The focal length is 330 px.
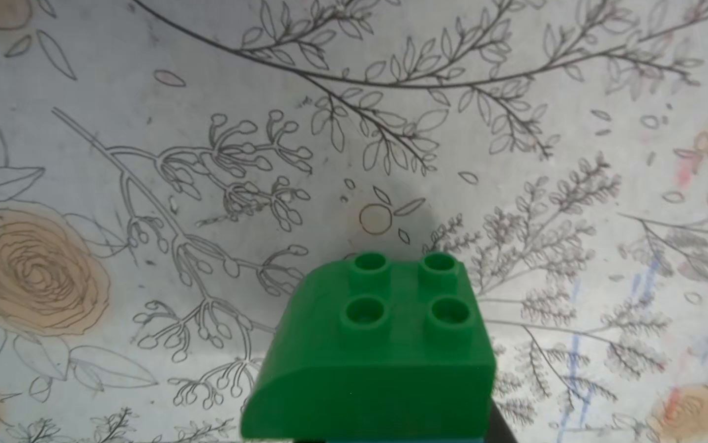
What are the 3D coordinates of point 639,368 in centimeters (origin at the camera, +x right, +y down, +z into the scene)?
(10.1, 4.9, 10.7)

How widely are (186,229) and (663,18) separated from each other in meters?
0.132

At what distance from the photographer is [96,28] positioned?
0.267ft

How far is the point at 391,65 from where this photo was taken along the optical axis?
7.9cm

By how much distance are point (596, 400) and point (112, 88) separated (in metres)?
0.174

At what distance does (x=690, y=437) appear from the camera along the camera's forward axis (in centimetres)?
11.8

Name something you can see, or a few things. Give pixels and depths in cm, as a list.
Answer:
- curved green brick (370, 348): 6.1 cm

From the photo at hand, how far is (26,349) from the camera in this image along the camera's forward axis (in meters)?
0.117

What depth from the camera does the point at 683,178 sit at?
0.082m

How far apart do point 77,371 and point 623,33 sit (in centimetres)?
18.0

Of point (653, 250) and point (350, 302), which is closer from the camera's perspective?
point (350, 302)

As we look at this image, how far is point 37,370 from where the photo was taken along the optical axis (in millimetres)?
120

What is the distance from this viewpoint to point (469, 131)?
8.3 cm

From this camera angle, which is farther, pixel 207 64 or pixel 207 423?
pixel 207 423

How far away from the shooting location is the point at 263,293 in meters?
0.105

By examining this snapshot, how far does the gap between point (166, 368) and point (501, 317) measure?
0.354 feet

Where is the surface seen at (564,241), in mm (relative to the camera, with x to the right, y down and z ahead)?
(63, 6, 92)

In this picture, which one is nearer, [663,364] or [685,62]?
[685,62]
